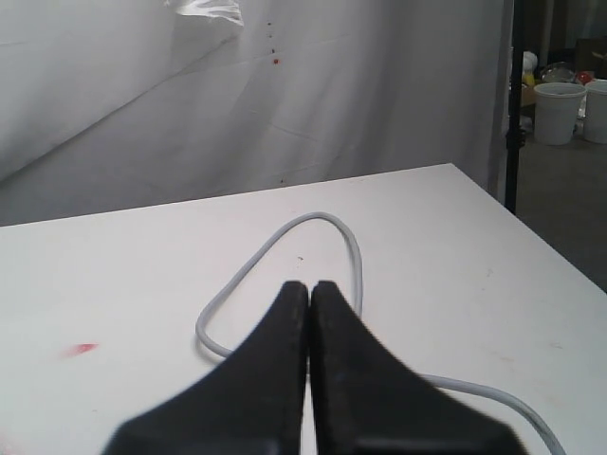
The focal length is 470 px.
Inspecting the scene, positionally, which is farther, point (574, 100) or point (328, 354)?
point (574, 100)

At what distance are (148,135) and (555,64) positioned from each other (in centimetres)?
340.0

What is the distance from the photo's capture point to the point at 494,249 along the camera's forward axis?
507mm

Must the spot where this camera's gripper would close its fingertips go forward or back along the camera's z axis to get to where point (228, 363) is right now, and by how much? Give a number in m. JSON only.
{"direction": "back", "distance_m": 0.044}

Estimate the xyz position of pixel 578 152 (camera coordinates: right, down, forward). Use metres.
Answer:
(1.528, -0.310, 2.614)

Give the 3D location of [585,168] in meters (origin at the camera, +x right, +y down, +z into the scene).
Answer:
(1.453, -0.204, 2.419)

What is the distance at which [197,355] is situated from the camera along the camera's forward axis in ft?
1.304

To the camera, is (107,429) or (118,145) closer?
(107,429)

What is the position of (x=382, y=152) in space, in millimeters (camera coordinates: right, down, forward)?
(175, -121, 1013)

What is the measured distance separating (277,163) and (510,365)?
2.227 ft

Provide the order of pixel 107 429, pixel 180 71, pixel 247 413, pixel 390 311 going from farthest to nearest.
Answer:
1. pixel 180 71
2. pixel 390 311
3. pixel 107 429
4. pixel 247 413

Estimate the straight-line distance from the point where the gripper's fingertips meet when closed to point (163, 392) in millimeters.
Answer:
290

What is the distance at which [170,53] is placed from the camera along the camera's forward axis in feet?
2.770

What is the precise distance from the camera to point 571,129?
9.118 feet

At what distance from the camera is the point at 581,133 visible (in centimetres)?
283.2

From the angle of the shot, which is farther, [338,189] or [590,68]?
[590,68]

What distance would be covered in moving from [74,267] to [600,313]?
1.742 feet

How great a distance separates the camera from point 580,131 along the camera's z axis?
111.57 inches

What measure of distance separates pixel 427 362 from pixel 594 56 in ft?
11.831

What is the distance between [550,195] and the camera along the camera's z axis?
2.186 m

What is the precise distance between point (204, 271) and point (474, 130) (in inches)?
29.70

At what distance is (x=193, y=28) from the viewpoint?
0.837 m

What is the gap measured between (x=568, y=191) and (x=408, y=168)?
1533 mm

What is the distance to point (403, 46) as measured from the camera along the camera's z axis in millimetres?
927

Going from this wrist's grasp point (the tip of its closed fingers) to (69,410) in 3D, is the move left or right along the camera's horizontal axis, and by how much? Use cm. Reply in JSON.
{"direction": "left", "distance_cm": 17.7}

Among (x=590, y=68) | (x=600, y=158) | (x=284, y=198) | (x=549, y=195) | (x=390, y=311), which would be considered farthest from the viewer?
(x=590, y=68)

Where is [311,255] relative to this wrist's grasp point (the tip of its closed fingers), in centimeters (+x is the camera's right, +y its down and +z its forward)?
(0.9, 1.9, 40.0)
